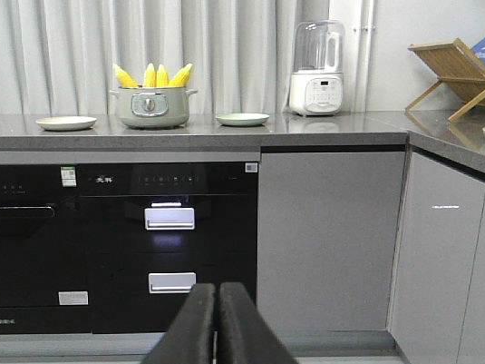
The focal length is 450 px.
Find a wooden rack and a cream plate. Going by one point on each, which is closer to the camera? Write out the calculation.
Wooden rack: at (457, 67), depth ≈ 161.2 cm
Cream plate: at (74, 124), depth ≈ 145.3 cm
Depths: 145.3 < 161.2
Closer to the camera: cream plate
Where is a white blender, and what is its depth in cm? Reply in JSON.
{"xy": [315, 93], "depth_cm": 174.2}
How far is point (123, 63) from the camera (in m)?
1.91
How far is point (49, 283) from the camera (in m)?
1.53
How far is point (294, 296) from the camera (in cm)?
155.9
